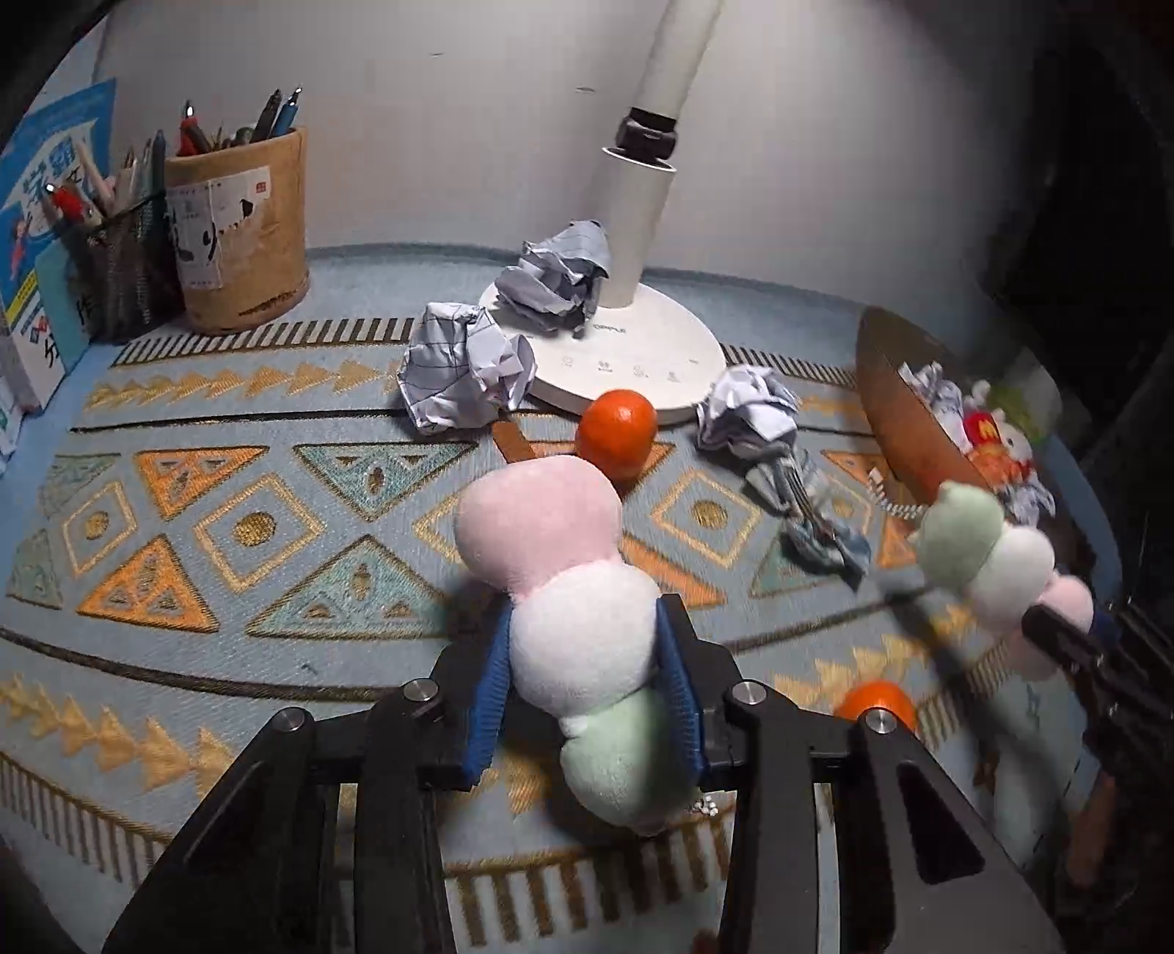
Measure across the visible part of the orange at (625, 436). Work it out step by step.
Real span ≈ 3.2 cm
Edges: (581, 419), (650, 447)
Span in the image = √((650 − 581)² + (447 − 419)²) = 74 px
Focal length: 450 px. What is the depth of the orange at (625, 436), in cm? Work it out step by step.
Depth = focal length × real span / span in the image = 450 × 3.2 / 74 = 19.5 cm
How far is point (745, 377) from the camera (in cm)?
21.4
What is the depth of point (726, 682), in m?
0.08
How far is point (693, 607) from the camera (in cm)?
17.6
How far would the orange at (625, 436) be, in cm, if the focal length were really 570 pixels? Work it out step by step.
Depth = focal length × real span / span in the image = 570 × 3.2 / 74 = 24.6 cm
